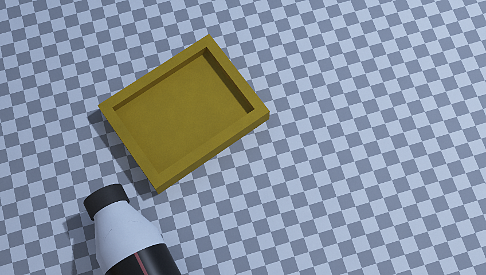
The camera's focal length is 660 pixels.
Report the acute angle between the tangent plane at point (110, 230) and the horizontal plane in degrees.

24 deg

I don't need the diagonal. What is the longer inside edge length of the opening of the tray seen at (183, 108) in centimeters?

8.8 cm

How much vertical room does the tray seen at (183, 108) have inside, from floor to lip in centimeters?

0.9 cm

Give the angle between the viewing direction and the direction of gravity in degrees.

19 deg

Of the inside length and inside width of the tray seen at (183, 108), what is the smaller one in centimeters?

6.5 cm

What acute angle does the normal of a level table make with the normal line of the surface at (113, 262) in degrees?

30 deg

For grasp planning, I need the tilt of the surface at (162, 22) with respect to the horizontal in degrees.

0 deg

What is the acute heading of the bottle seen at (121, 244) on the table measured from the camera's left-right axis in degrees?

61 deg

